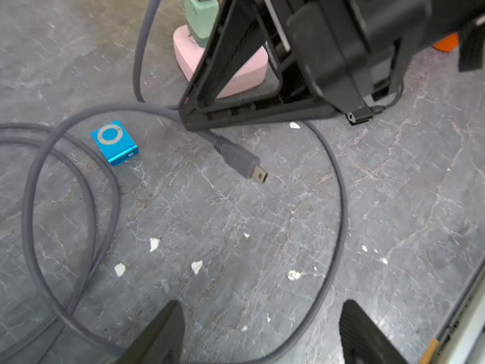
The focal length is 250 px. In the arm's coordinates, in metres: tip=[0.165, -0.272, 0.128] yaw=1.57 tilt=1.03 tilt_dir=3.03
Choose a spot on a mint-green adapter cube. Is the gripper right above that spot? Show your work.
Mint-green adapter cube: pixel (200, 12)
Going straight down, the gripper lands at: (232, 324)
Offset right in the picture ≈ -0.052 m
Offset up in the picture ≈ 0.262 m
Picture right, in the arm's axes = (cos(yaw), sin(yaw)) = (cos(1.57), sin(1.57)) = (0.001, 1.000)
Picture up, in the arm's axes = (-sin(yaw), cos(yaw)) = (-1.000, 0.001)
Move = offset right · picture right + offset up · picture up = -0.052 · (0.001, 1.000) + 0.262 · (-1.000, 0.001) = (-0.262, -0.052) m
Goal = tip + move = (0.165, -0.272) + (-0.262, -0.052) = (-0.097, -0.324) m
Distance to move = √((-0.262)² + (-0.052)²) = 0.267 m
Lined up (within 0.02 m)? 0.267 ≥ 0.02, so no
